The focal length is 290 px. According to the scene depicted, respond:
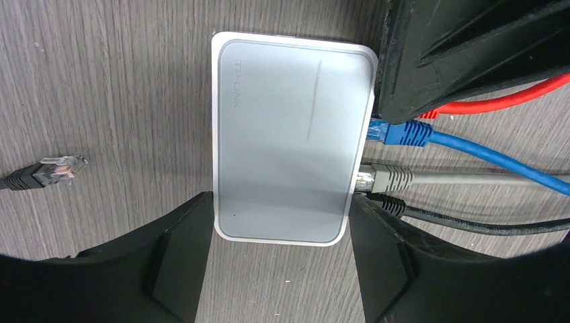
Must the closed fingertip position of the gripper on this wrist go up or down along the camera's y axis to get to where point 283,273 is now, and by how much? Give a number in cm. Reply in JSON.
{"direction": "down", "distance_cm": 5.8}

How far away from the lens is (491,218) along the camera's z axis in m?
0.181

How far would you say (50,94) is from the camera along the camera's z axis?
0.142 m

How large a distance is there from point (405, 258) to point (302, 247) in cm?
12.0

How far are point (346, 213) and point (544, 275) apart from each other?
0.112 meters

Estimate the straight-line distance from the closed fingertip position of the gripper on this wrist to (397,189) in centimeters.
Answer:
6.4

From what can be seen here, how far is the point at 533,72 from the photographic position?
9.0 centimetres

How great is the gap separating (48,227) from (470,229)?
0.259 meters

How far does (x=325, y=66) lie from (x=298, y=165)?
4.5 cm

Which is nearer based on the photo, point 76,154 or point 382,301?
point 382,301

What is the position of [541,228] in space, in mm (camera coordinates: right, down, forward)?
(157, 41, 176)

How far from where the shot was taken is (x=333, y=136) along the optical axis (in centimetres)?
13.1

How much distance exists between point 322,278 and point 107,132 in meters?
0.160

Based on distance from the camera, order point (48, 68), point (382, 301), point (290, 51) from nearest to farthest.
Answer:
point (382, 301), point (290, 51), point (48, 68)

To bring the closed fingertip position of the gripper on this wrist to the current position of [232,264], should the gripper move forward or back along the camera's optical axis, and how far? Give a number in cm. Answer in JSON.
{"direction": "forward", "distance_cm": 4.4}

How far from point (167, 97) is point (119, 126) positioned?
0.031 metres

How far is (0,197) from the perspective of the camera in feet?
0.548

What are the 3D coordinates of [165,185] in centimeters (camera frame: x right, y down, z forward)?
(-6.9, 1.3, 16.6)

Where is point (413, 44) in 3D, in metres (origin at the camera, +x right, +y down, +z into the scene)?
(0.042, -0.038, 0.093)

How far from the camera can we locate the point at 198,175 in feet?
0.537

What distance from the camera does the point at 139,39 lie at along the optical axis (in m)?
0.133

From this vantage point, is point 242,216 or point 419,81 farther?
point 242,216

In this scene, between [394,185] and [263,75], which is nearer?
[263,75]

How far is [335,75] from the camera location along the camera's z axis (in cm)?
12.0

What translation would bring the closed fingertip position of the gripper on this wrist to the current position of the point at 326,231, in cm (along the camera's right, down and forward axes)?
(2.5, 1.9, 0.4)

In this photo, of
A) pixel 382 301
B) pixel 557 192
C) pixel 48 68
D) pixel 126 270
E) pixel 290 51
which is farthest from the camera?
pixel 557 192

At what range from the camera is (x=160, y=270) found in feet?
0.268
